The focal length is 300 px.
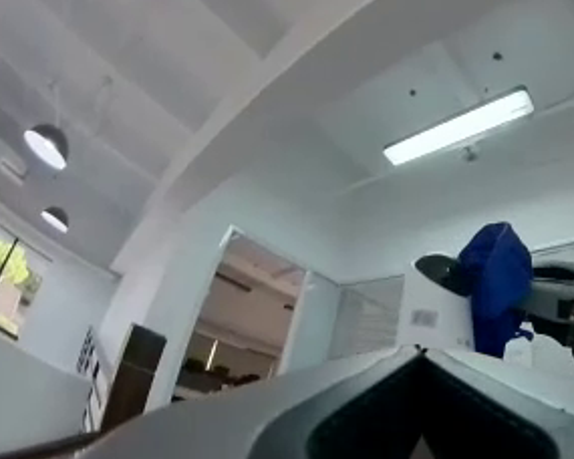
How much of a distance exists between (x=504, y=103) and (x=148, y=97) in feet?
12.650

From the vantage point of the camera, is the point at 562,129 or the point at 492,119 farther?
the point at 562,129

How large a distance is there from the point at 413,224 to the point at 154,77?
3.395 m

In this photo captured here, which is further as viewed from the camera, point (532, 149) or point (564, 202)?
point (532, 149)

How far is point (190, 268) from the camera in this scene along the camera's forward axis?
9.197ft

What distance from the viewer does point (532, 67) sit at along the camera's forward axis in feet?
5.660

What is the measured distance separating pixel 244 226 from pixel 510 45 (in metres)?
2.922

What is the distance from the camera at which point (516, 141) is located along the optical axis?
2.377 meters

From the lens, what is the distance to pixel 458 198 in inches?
106.77

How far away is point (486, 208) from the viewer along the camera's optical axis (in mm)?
2378

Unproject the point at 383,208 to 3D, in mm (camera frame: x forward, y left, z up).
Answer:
(3557, -1139, 252)

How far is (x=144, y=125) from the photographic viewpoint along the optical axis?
4068mm

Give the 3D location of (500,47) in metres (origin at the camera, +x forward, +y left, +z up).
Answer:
(1.747, -1.575, 1.500)

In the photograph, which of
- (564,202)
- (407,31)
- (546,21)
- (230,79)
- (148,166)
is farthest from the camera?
(148,166)

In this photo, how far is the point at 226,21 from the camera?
2607 mm

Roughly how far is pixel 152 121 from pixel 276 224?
218.6 cm

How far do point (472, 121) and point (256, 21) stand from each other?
2.080 m

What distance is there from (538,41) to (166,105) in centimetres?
403.9

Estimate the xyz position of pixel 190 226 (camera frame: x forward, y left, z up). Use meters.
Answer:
(2.893, 0.862, 0.021)

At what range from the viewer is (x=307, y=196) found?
362.0cm

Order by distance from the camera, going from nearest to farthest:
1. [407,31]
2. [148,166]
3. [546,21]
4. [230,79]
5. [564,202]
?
[407,31] < [546,21] < [564,202] < [230,79] < [148,166]

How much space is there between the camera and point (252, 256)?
6.396m
